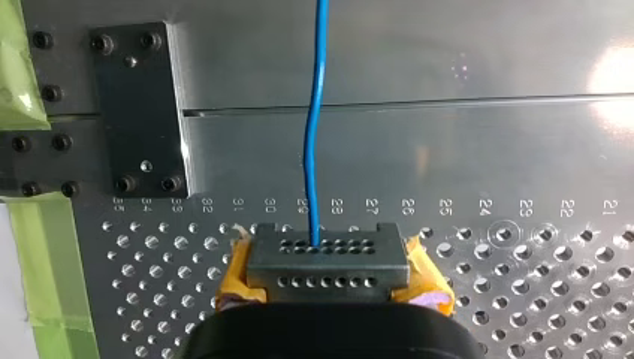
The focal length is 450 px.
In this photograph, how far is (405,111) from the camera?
23.6 centimetres

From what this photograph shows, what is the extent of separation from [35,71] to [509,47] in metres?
0.268

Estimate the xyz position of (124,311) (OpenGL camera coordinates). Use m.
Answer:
(-0.132, -0.081, -0.307)

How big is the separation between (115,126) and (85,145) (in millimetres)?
28

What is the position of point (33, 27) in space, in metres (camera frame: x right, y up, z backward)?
(-0.168, 0.097, -0.265)

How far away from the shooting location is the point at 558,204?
23.3 centimetres

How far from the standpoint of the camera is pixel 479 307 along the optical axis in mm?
255

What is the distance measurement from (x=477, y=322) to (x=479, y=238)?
5.1 centimetres

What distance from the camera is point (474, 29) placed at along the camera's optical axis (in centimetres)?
22.0

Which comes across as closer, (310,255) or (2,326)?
(310,255)

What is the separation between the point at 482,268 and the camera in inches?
9.82

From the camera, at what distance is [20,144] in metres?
0.287

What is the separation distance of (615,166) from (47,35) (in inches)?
12.50

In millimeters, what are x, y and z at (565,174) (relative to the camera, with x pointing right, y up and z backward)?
(125, 9, -229)

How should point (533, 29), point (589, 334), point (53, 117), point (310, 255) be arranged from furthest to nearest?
point (53, 117), point (589, 334), point (533, 29), point (310, 255)

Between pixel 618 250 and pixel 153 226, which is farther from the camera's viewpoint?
pixel 153 226

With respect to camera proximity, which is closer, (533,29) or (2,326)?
(533,29)

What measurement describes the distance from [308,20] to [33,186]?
20.5 cm

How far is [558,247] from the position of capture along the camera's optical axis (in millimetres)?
239

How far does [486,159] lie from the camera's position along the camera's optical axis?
9.23 inches

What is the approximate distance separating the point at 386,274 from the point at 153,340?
24.9 cm

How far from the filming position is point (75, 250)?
30.0cm

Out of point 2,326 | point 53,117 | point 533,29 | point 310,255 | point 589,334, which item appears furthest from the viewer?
point 2,326
